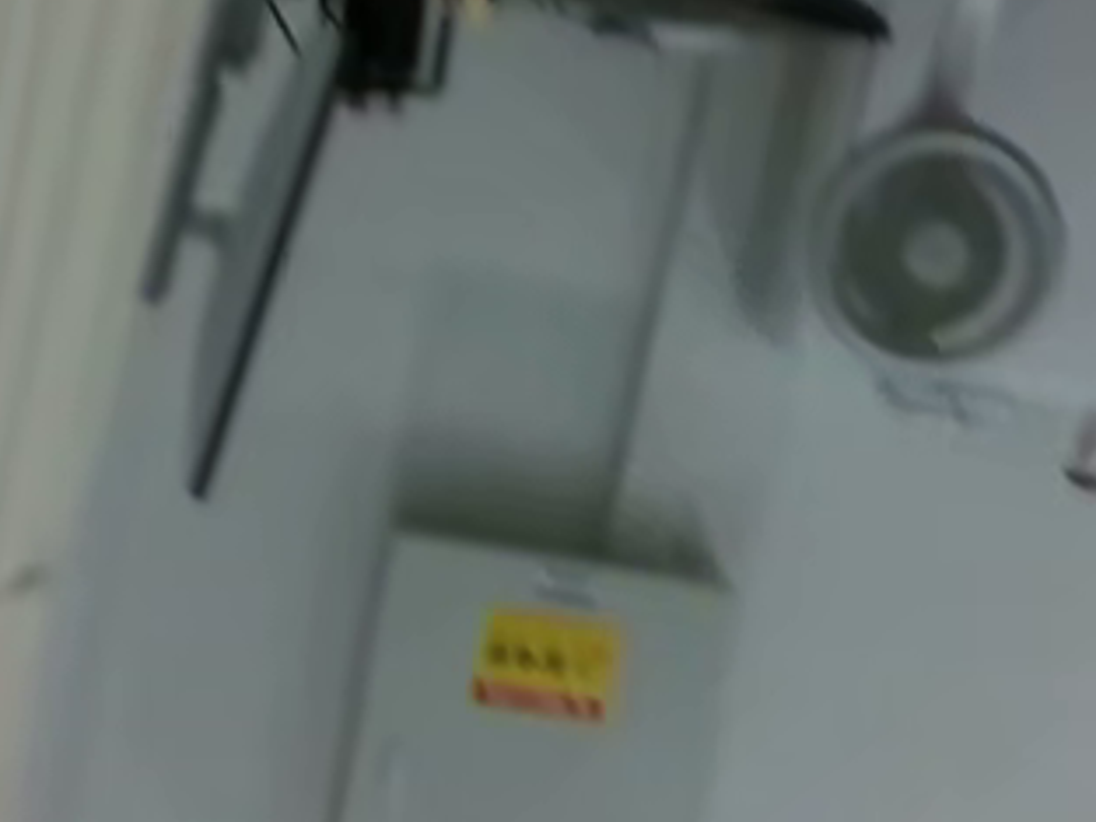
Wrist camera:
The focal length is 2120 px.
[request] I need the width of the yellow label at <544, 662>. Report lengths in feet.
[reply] 0.5 feet
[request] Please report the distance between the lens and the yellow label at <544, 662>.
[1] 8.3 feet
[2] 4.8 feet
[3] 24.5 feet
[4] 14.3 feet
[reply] 1
